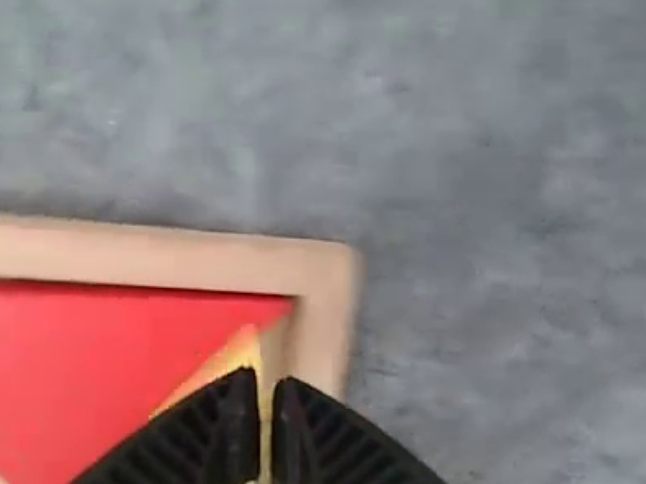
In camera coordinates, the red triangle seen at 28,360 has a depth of 5.7 inches.
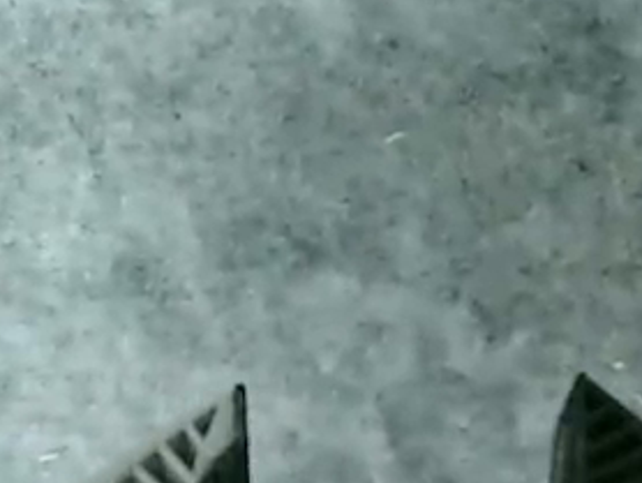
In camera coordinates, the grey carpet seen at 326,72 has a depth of 4.9 inches.
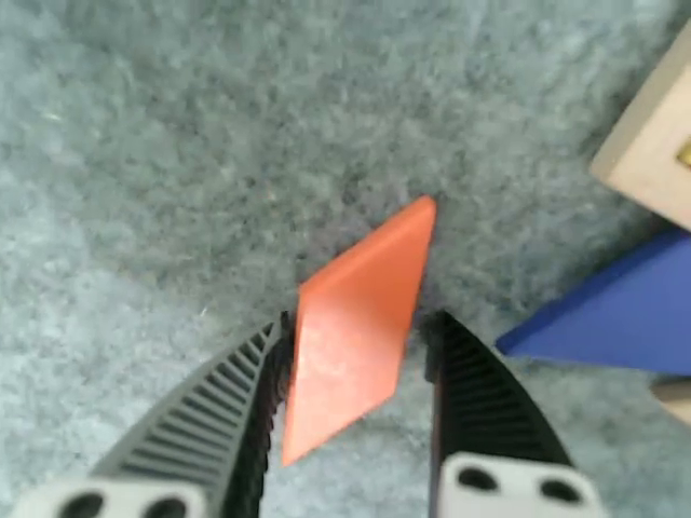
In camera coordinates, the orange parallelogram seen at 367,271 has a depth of 3.9 inches.
